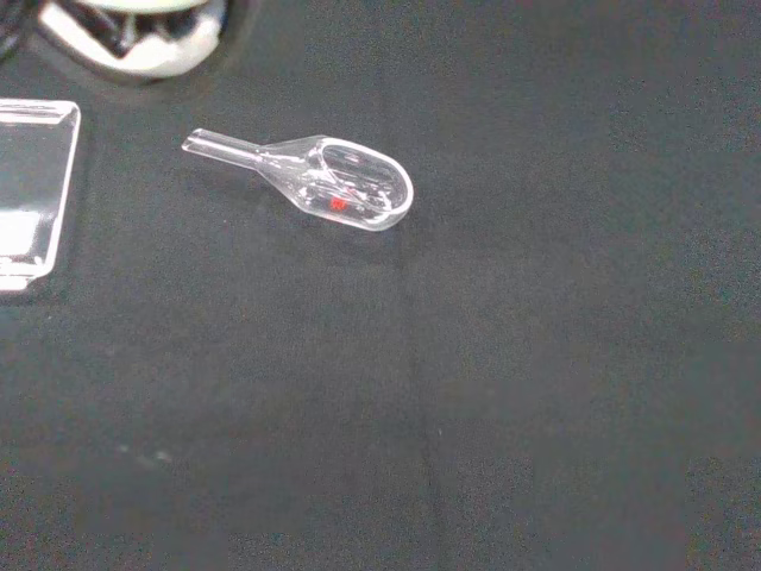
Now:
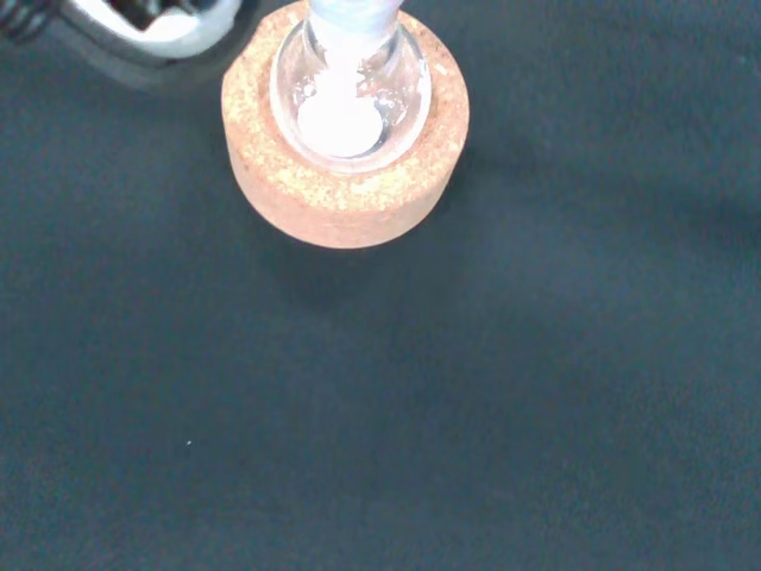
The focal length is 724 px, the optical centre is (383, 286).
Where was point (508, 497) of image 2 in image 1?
out of view
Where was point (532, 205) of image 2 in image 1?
out of view
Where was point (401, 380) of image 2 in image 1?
out of view
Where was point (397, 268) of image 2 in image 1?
out of view
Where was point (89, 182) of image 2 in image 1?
out of view
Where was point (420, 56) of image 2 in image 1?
out of view
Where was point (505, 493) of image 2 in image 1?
out of view
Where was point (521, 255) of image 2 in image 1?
out of view
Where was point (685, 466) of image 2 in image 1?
out of view
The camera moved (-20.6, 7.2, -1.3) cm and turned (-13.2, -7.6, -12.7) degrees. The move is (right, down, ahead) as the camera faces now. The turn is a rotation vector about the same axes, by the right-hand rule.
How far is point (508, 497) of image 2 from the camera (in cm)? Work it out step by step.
Match in image 1: out of view, so can't triangulate
Depth ≈ 22.6 cm
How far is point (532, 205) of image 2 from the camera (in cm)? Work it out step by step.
Match in image 1: out of view, so can't triangulate
Depth ≈ 26.0 cm
